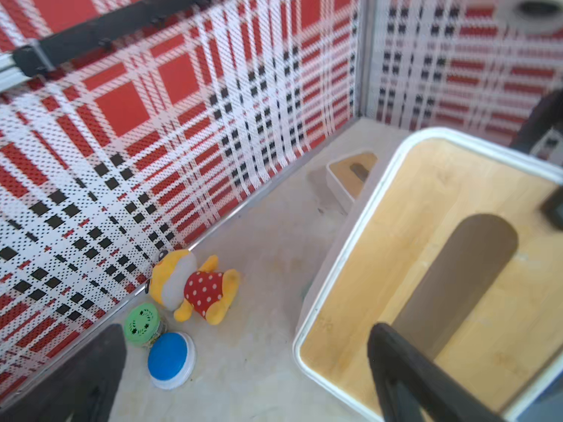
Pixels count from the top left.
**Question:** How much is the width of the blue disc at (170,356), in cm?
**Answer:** 8.4

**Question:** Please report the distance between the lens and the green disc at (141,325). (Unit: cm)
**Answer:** 48.2

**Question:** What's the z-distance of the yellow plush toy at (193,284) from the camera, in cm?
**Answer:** 49.6

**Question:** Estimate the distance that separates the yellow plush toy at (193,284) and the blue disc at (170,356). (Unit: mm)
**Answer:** 120

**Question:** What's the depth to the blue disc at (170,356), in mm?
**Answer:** 451

